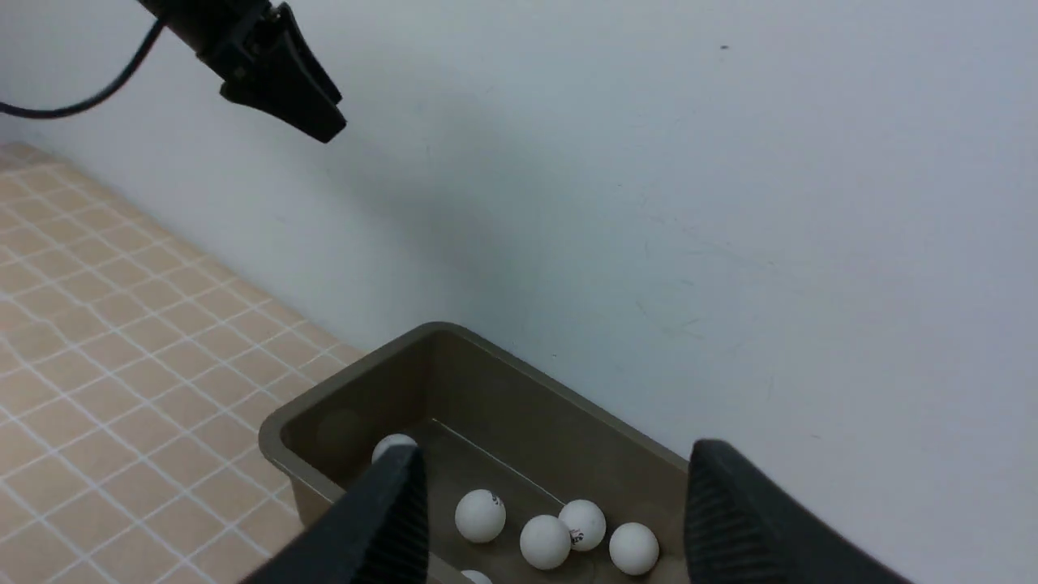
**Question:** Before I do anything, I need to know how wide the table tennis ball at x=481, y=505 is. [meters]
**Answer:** It's about 0.040 meters across.

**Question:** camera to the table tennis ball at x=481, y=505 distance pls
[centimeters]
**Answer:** Close to 58.5 centimeters.

